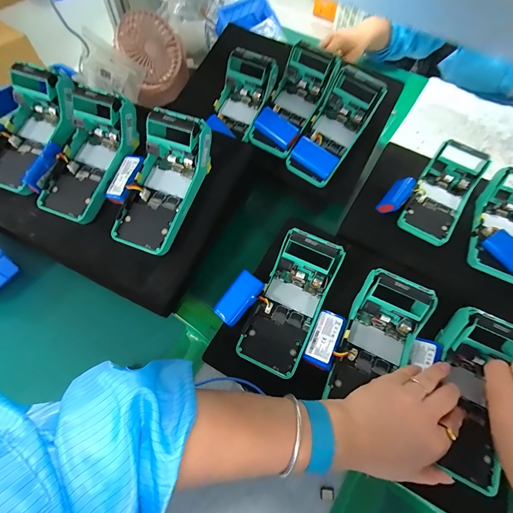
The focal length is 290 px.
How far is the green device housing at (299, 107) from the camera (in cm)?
46.4
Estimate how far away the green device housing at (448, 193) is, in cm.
45.9
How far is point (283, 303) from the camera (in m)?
0.33
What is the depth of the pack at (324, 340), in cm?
34.3
